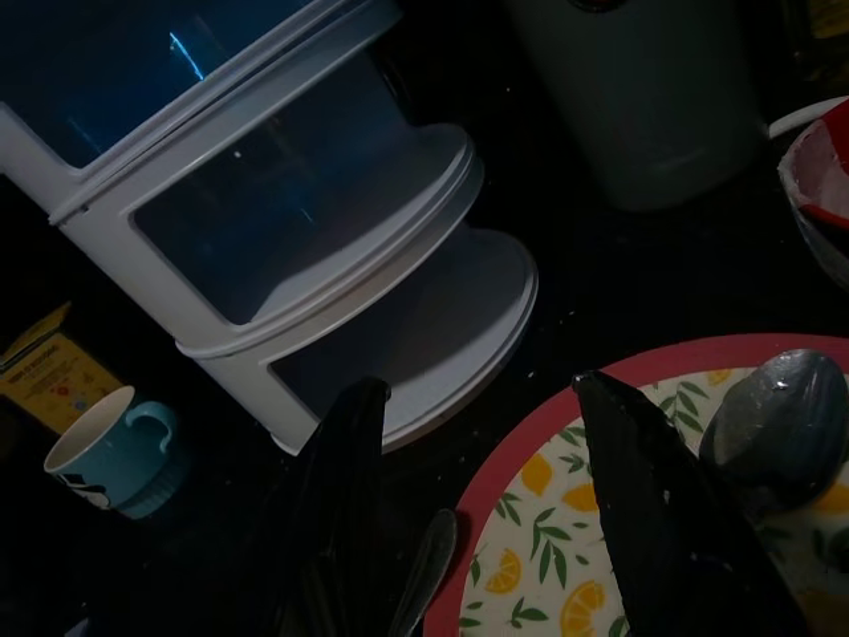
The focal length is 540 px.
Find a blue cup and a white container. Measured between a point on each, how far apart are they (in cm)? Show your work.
Blue cup: pixel (122, 458), depth ≈ 40.3 cm
White container: pixel (438, 337), depth ≈ 36.7 cm
Offset in the image plane ≈ 25.7 cm
Depth offset = 40.3 - 36.7 = 3.6 cm
Straight-line distance = sqrt(offset in the image plane^2 + depth offset^2) = sqrt(25.7^2 + 3.6^2) = 26.0 cm
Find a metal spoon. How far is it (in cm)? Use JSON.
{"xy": [776, 434], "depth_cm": 18.2}
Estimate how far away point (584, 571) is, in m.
0.206
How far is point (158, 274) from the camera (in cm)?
26.4
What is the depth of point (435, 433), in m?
0.326
